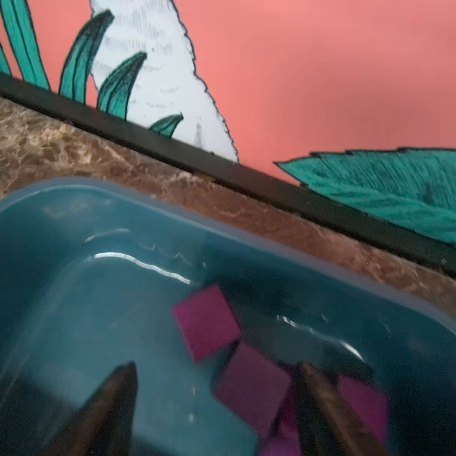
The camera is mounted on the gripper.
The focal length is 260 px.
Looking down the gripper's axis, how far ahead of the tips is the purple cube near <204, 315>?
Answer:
4.3 cm
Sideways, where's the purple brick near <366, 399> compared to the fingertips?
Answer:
8.5 cm to the right
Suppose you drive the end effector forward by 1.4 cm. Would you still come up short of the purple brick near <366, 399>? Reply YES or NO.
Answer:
YES
